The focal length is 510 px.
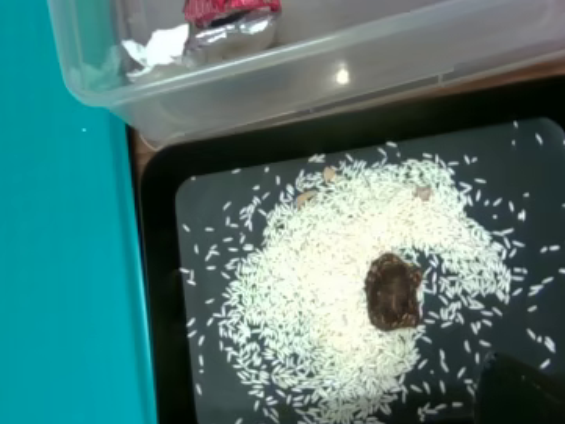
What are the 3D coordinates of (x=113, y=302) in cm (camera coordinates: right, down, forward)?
(-11.2, 6.0, 33.0)

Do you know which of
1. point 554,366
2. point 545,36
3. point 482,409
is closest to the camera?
point 482,409

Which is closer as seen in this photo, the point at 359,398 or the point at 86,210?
the point at 359,398

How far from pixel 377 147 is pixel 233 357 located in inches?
6.36

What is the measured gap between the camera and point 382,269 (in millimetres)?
304

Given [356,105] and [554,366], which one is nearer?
[554,366]

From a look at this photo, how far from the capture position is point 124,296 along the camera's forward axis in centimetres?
33.0

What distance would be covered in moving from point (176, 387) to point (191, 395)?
0.63 inches

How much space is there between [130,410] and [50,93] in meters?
0.23

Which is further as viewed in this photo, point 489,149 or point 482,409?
point 489,149

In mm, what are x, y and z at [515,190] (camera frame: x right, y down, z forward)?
(140, -14, 323)

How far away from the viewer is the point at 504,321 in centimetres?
30.8

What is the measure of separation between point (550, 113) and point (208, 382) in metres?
0.27

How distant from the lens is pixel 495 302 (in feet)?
1.02

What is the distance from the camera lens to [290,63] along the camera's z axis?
260 millimetres

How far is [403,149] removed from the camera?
333 millimetres

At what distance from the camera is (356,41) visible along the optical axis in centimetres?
25.2

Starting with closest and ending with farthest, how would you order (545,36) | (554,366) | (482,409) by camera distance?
(482,409) < (554,366) < (545,36)

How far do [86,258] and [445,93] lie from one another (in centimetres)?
26.1

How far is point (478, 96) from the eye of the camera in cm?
30.4

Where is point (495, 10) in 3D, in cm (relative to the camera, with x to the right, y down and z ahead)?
(10.8, -10.3, 26.6)

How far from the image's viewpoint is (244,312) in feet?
1.05

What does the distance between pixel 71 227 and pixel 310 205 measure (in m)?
0.17
